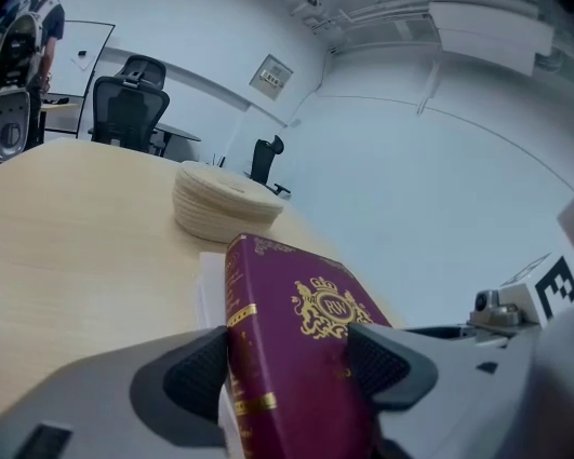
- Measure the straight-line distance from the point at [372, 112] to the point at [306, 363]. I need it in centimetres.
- Around 212.3 centimetres
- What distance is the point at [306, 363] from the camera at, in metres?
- Around 0.065 metres
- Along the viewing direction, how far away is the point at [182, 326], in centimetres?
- Around 11.9 centimetres
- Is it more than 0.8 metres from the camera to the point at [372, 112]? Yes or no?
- Yes
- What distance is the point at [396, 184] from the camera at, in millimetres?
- Around 1215 millimetres
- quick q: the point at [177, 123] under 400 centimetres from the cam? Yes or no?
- Yes
